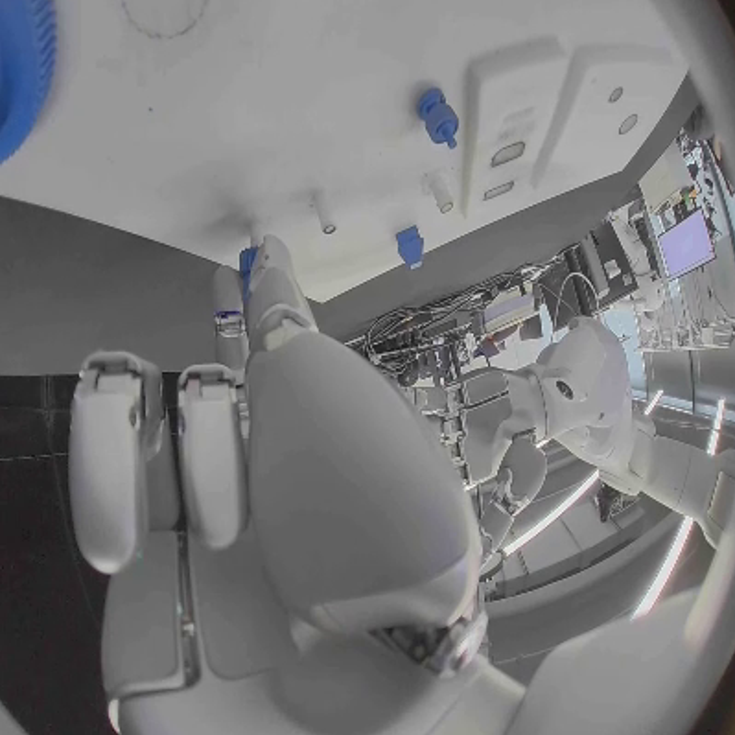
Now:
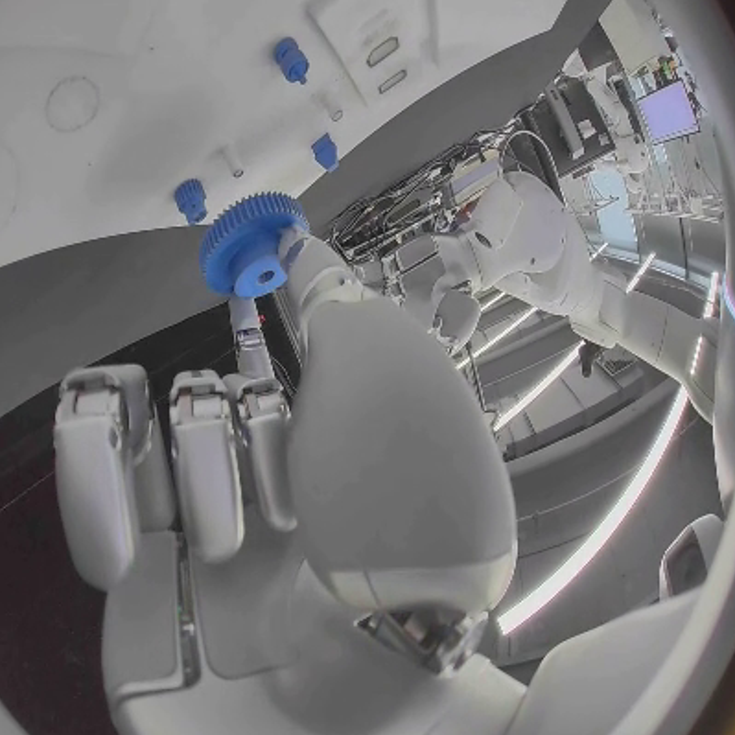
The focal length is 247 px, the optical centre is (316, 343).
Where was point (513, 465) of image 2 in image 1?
[501, 602]
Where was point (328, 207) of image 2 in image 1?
[375, 307]
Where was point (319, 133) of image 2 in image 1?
[409, 222]
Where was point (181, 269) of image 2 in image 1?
[211, 319]
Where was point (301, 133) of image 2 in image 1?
[395, 214]
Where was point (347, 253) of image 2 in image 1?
[374, 357]
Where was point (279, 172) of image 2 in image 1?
[354, 251]
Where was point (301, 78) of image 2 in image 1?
[449, 139]
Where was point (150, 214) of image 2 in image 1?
[201, 235]
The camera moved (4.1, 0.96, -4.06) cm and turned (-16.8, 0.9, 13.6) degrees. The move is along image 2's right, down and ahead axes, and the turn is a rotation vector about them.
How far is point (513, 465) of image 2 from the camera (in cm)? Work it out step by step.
In image 1: (501, 602)
Lens distortion: too large to triangulate
Estimated depth ≈ 239.5 cm
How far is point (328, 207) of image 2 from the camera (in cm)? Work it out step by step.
In image 1: (375, 307)
Lens distortion: too large to triangulate
Estimated depth ≈ 40.5 cm
